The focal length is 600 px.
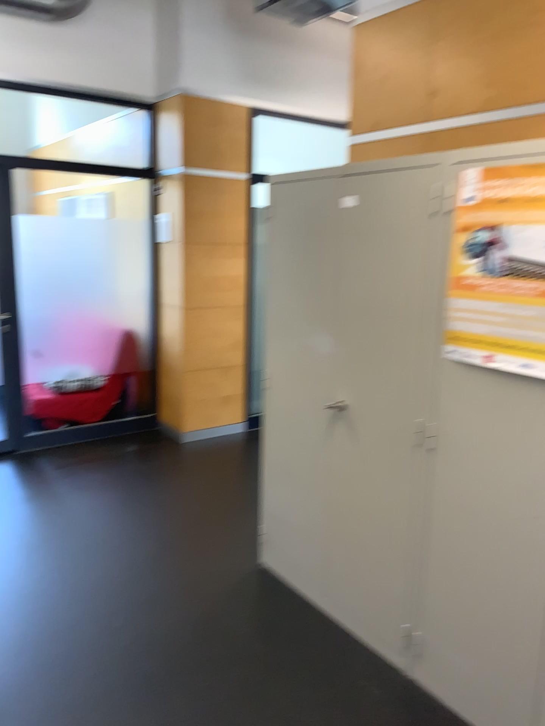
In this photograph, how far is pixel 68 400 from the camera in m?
4.74

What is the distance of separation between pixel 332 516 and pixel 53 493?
2109mm

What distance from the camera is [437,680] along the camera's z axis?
212 centimetres

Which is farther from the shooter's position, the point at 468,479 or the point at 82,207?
the point at 82,207

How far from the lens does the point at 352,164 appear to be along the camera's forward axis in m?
2.72

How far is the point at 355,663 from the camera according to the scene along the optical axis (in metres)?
2.33

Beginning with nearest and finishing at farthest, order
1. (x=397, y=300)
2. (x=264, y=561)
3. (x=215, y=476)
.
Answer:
(x=397, y=300)
(x=264, y=561)
(x=215, y=476)

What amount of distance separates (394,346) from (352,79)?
59.4 inches

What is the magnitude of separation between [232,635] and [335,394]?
108 centimetres

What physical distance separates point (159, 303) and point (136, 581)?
249 cm

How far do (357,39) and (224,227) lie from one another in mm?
2180

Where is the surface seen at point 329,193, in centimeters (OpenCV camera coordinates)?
(23, -63, 236)

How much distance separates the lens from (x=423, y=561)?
83.7 inches

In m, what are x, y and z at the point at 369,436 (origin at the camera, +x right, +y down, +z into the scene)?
(0.37, 0.31, 2.29)

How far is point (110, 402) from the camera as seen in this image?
16.2ft

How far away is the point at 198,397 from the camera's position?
493cm

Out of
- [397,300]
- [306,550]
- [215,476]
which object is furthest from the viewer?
[215,476]

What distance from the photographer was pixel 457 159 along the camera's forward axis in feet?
6.16

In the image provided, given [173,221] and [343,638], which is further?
[173,221]

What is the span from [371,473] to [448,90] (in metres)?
1.57

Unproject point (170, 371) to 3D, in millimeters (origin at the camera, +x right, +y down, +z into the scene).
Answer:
(-802, 131, 4789)

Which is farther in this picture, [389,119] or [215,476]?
[215,476]

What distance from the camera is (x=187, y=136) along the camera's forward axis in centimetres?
452
